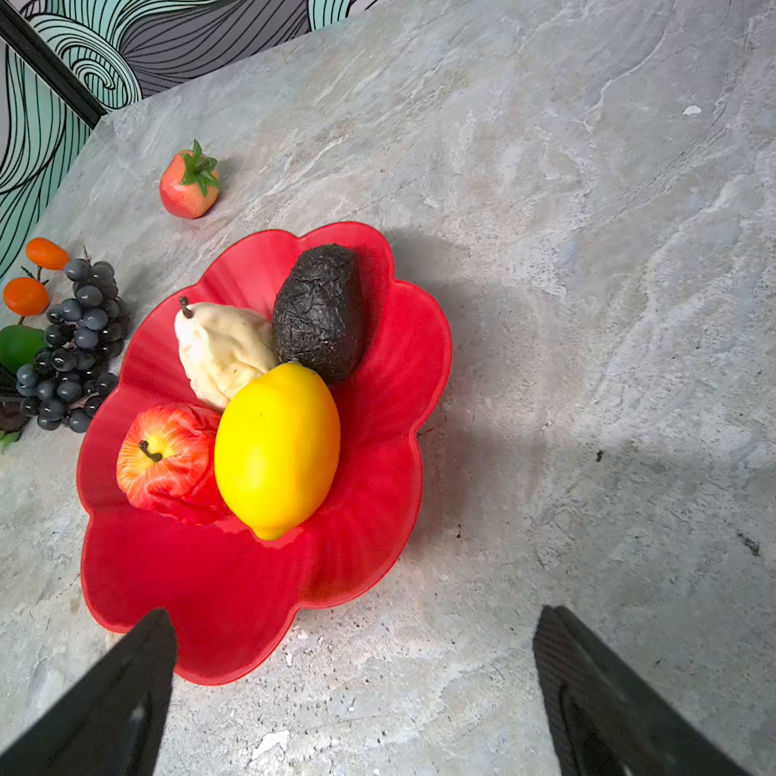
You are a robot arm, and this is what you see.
For the next grasp on the red fruit bowl at column 218, row 605, shift left or shift right?
left
Advance the TCP 0.058 m along its approach direction: would it remain short of the red fruit bowl at column 218, row 605? Yes or no?
yes
